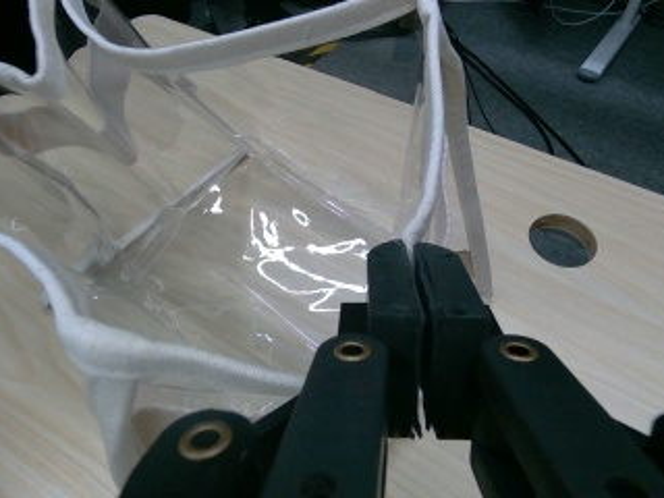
Question: Camera-to-point at (463,301) range? Roughly is fine.
Answer: About 8 cm

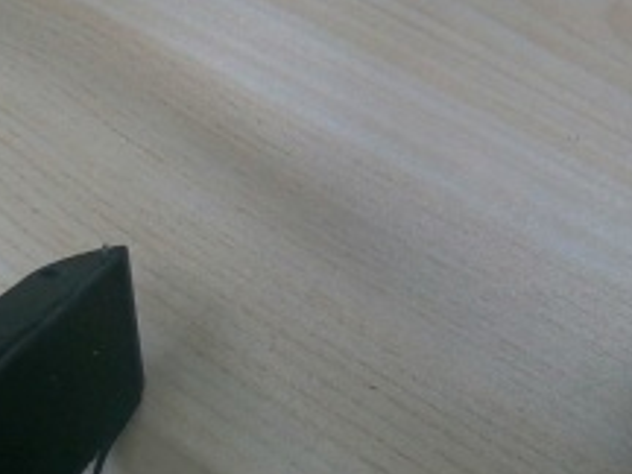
Question: Camera-to-point at (106,340) range? Roughly is fine.
Answer: About 8 cm

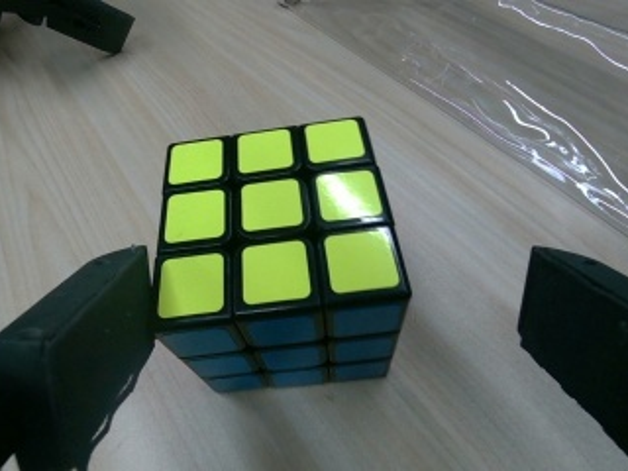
Question: Camera-to-point at (263,418) range? Roughly is fine.
Answer: About 13 cm

